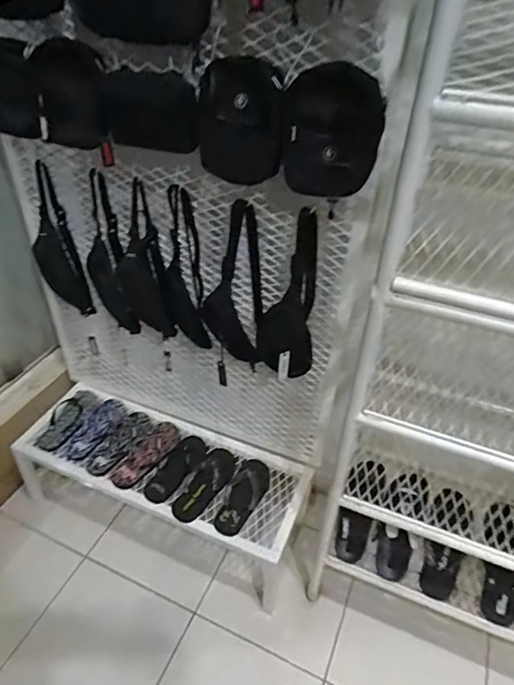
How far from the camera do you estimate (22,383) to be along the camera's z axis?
5.339ft

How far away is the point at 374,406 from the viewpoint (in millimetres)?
947

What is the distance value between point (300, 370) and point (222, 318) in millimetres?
239

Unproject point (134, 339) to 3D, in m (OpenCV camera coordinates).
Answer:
(-0.368, -0.009, 1.408)

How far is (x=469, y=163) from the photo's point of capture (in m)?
0.796

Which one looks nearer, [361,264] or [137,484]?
[361,264]

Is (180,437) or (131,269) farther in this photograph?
(180,437)

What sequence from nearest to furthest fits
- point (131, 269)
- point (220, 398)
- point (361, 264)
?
point (361, 264), point (131, 269), point (220, 398)

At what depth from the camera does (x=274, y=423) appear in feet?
4.546

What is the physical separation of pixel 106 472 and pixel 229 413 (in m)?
0.399

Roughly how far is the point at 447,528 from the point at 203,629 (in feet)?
2.477

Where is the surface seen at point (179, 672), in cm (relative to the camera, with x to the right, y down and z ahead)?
(-20.5, 87.0, 123.9)

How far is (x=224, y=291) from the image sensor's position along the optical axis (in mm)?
1125

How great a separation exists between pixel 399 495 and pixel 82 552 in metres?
1.038

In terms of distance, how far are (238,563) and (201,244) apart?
0.987 m

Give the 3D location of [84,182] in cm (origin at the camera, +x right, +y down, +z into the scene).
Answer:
(-42.0, -39.0, 114.6)

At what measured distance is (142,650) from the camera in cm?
128.0

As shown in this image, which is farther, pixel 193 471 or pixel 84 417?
pixel 84 417

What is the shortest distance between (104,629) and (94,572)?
0.597 ft

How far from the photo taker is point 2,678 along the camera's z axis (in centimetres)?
121.2

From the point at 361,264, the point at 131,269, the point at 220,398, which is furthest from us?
the point at 220,398

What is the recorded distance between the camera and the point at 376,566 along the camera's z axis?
3.959 feet

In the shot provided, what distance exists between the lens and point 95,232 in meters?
1.264
